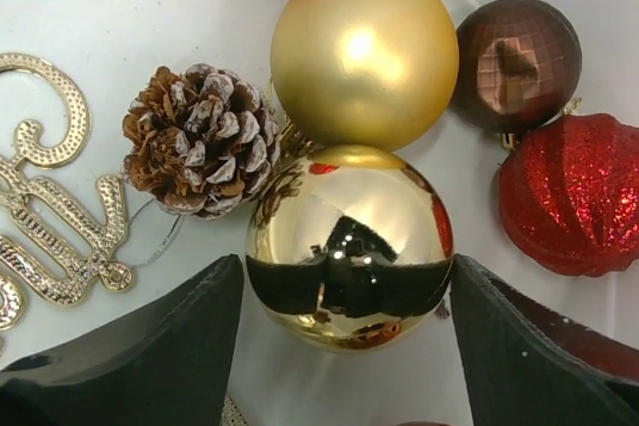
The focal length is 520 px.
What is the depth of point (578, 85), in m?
0.19
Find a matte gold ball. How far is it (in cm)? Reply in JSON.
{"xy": [363, 53], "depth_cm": 14.1}
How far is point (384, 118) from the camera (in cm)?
14.5
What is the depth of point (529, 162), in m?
0.17
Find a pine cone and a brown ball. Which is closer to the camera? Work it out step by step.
Pine cone: pixel (198, 139), depth ≈ 13.0 cm
Brown ball: pixel (519, 62), depth ≈ 16.8 cm
Depths: 13.0 < 16.8
Closer: pine cone
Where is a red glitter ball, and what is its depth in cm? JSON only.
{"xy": [584, 193], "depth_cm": 15.5}
